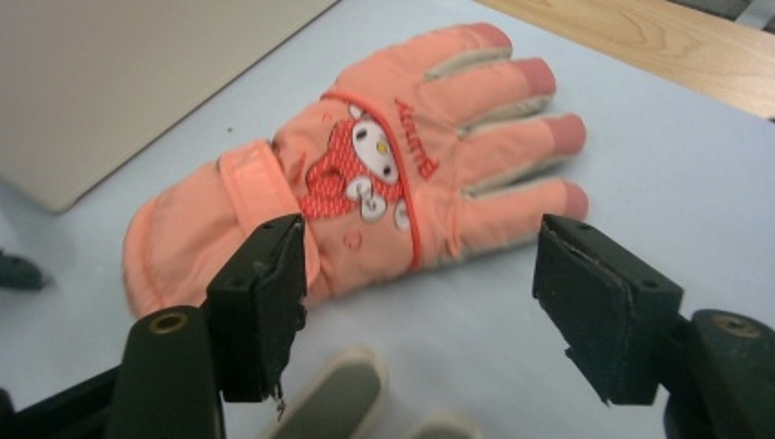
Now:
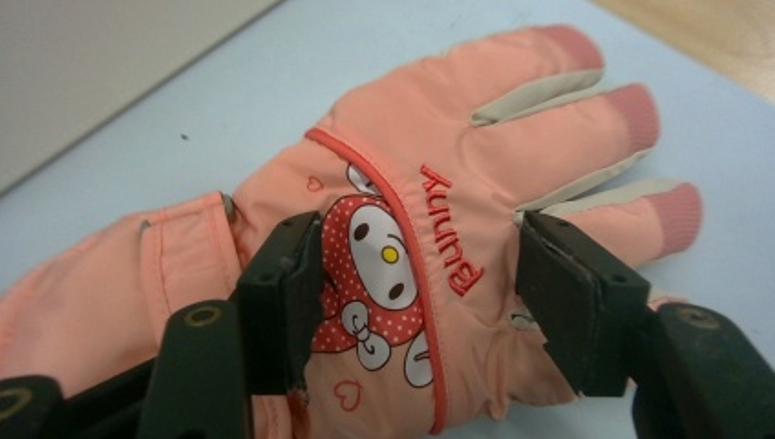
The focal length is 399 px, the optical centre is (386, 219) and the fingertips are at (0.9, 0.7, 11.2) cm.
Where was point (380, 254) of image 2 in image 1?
[375, 147]
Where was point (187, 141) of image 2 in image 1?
[232, 132]
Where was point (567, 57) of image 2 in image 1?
[483, 40]
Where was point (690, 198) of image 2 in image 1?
[575, 122]
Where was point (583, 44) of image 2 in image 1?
[495, 33]
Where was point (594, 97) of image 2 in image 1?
[504, 63]
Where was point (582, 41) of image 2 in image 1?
[494, 31]
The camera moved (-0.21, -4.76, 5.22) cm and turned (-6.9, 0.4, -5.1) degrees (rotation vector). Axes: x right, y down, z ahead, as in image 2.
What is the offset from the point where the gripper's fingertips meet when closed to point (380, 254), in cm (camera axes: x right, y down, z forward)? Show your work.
Same point in image 1: (375, 147)
Lens distortion: small
With the camera's turn undone = (375, 147) rotated by (6.9, -0.4, 5.1) degrees = (381, 95)
Shift in y = 95 - 254 = -159 px
Pixels from centre = 95 - 219 = -124 px
Depth = (focal length * move down - pixels from centre * move ahead) / shift = (399 * (-4.76) - (-124) * 5.22) / (-159) = (-1899.24 - (-647.28)) / (-159) = -1251.96 / (-159) = 7.9 cm
Right of the camera = (x - centre x) * depth / focal length = (380 - 386) * 7.9 / 399 = -0.1 cm
Down from the camera = (y - centre y) * depth / focal length = (254 - 219) * 7.9 / 399 = 0.7 cm
From the fingertips = (right, down, depth) - fingertips = (-0.1, 0.7, 7.9) - (0.9, 0.7, 11.2) = (-1.0, 0.0, -3.3) cm
Between the fingers? maybe
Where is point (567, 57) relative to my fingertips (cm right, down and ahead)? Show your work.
Same point in image 1: (483, 40)
Lens distortion: small
With the camera's turn undone = (483, 40) rotated by (6.9, -0.4, 5.1) degrees = (505, -11)
Shift in y = -11 - 57 = -68 px
Pixels from centre = -11 - 219 = -230 px
Depth = (focal length * move down - pixels from centre * move ahead) / shift = (399 * (-4.76) - (-230) * 5.22) / (-68) = (-1899.24 - (-1200.6)) / (-68) = -698.64 / (-68) = 10.3 cm
Right of the camera = (x - centre x) * depth / focal length = (567 - 386) * 10.3 / 399 = 4.7 cm
Down from the camera = (y - centre y) * depth / focal length = (57 - 219) * 10.3 / 399 = -4.2 cm
From the fingertips = (right, down, depth) - fingertips = (4.7, -4.2, 10.3) - (0.9, 0.7, 11.2) = (3.8, -4.9, -0.9) cm
Between the fingers? no
